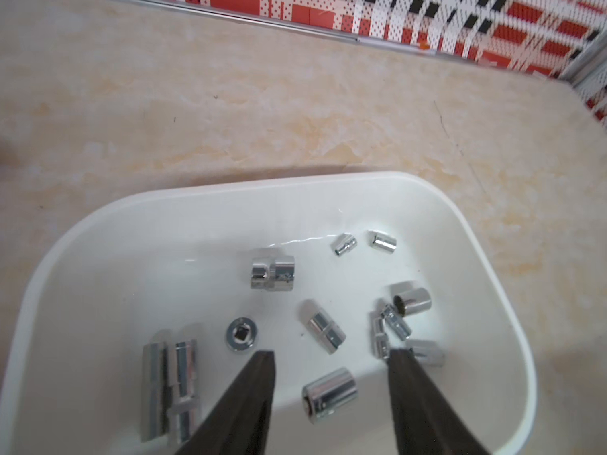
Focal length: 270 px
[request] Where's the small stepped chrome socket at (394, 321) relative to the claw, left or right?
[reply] Right.
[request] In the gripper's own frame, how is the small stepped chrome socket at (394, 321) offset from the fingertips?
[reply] Right: 2.0 inches, down: 3.1 inches, forward: 3.5 inches.
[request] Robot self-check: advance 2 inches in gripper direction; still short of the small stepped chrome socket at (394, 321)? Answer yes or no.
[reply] Yes.
